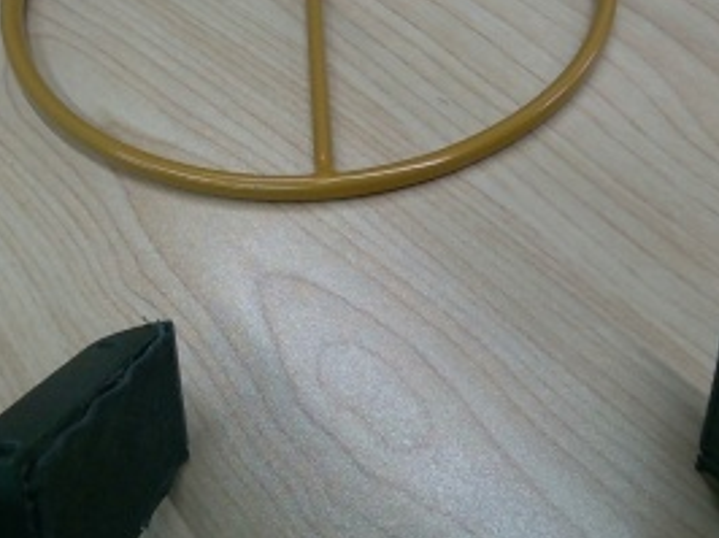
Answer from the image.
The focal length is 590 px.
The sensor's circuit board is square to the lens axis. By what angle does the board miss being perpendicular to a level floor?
59 deg

